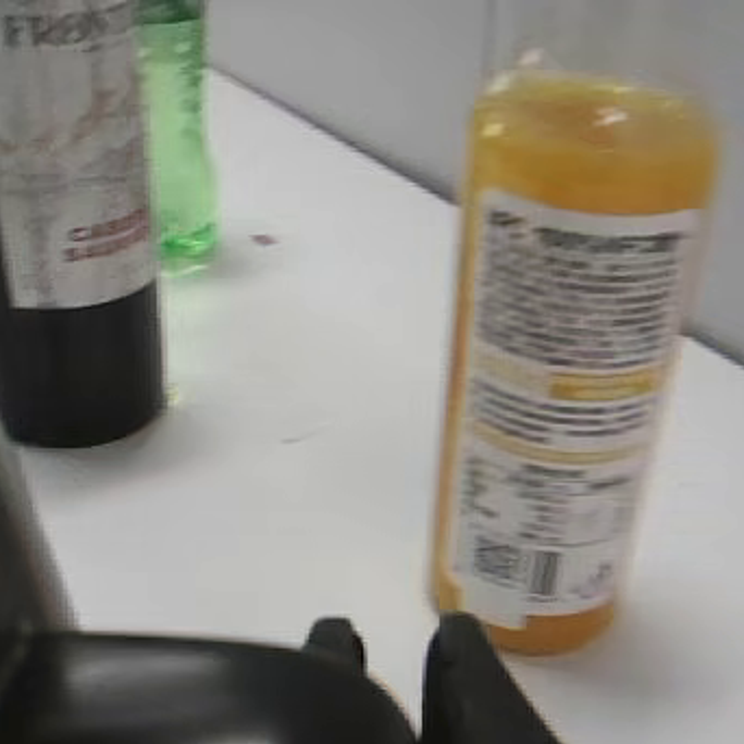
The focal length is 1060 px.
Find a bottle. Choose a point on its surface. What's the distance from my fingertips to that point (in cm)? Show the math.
Where the fingertips would meet: pixel (398, 706), depth ≈ 12.1 cm
Bottle: pixel (594, 151), depth ≈ 19.8 cm
Forward = object depth - fingertip depth = 19.8 - 12.1 = 7.7 cm
Right of the fingertips ≈ 3.5 cm
Down from the fingertips ≈ -8.7 cm
Distance = √(forward² + right² + down²) = √(7.7² + 3.5² + (-8.7)²) = 12.1 cm
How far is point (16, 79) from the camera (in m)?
0.255
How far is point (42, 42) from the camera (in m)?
0.251
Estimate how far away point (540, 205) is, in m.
0.203
